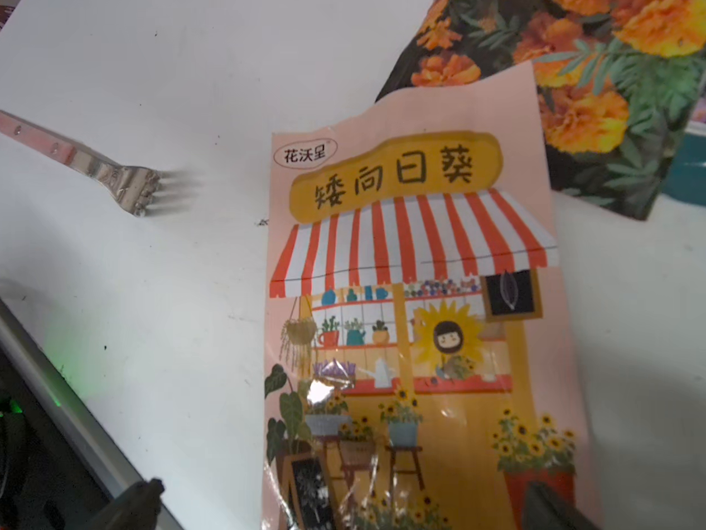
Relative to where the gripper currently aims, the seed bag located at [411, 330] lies 2.7 centimeters right and 1.3 centimeters up.
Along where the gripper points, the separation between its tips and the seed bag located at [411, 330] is 5.4 centimeters.
